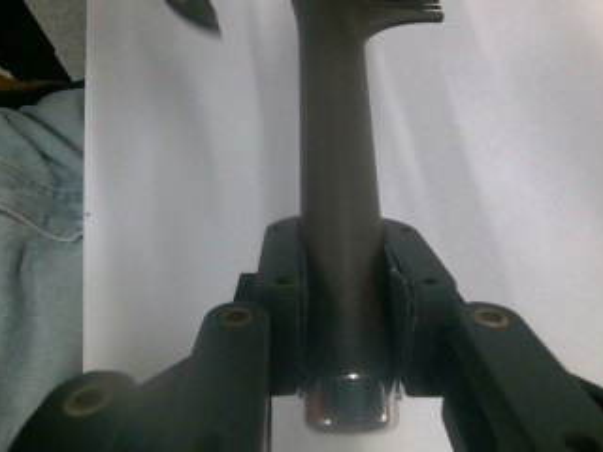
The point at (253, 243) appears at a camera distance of 188 millimeters.
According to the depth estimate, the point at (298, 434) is 167 millimeters from the camera.
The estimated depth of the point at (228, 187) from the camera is 195 millimeters.
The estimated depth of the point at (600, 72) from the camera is 193 millimeters.
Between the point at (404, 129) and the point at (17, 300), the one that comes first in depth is the point at (404, 129).
